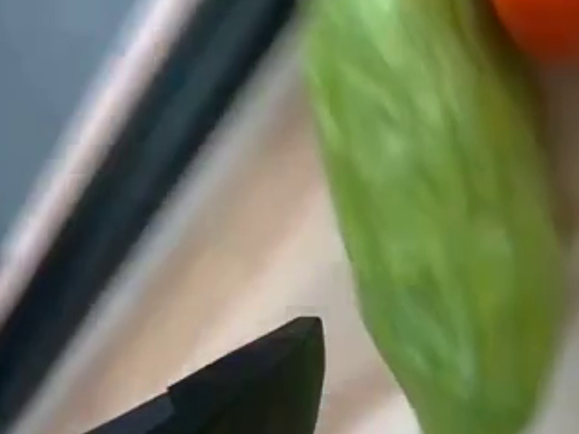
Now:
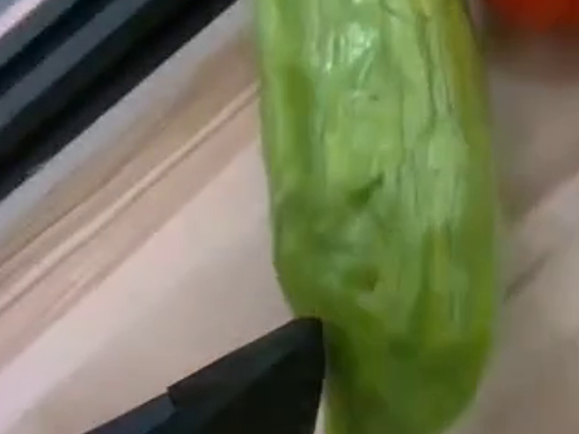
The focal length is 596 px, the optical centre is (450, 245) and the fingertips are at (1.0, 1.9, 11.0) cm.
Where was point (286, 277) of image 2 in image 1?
[374, 335]
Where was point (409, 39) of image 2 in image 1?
[440, 144]
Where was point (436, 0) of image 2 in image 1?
[468, 91]
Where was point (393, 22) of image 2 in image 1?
[423, 131]
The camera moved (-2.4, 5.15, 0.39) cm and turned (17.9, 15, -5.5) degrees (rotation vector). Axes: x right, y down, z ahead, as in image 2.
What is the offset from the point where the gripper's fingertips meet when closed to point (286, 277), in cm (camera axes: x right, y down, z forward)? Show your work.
Match in image 1: (374, 335)
Lens distortion: small
Corrected for the turn = (374, 335) rotated by (-17.9, -15, 5.5) degrees = (166, 541)
Shift in y = 541 - 277 = 264 px
Pixels from centre = 541 - 245 = 296 px
Depth = (focal length * move down - pixels from centre * move ahead) / shift = (596 * 5.15 - 296 * 0.39) / 264 = (3069.4 - 115.44) / 264 = 2953.96 / 264 = 11.2 cm
Right of the camera = (x - centre x) * depth / focal length = (286 - 450) * 11.2 / 596 = -3.1 cm
Down from the camera = (y - centre y) * depth / focal length = (277 - 245) * 11.2 / 596 = 0.6 cm
From the fingertips = (right, down, depth) - fingertips = (-3.1, 0.6, 11.2) - (1.0, 1.9, 11.0) = (-4.1, -1.3, 0.2) cm
Would closing now pinch that exact spot? maybe
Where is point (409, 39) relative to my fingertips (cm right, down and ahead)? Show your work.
Match in image 1: (440, 144)
Lens distortion: small
Corrected for the turn = (440, 144) rotated by (-17.9, -15, 5.5) degrees = (280, 324)
Shift in y = 324 - 39 = 285 px
Pixels from centre = 324 - 245 = 79 px
Depth = (focal length * move down - pixels from centre * move ahead) / shift = (596 * 5.15 - 79 * 0.39) / 285 = (3069.4 - 30.81) / 285 = 3038.59 / 285 = 10.7 cm
Right of the camera = (x - centre x) * depth / focal length = (409 - 450) * 10.7 / 596 = -0.7 cm
Down from the camera = (y - centre y) * depth / focal length = (39 - 245) * 10.7 / 596 = -3.7 cm
From the fingertips = (right, down, depth) - fingertips = (-0.7, -3.7, 10.7) - (1.0, 1.9, 11.0) = (-1.7, -5.6, -0.3) cm
Would closing now pinch that exact spot? no
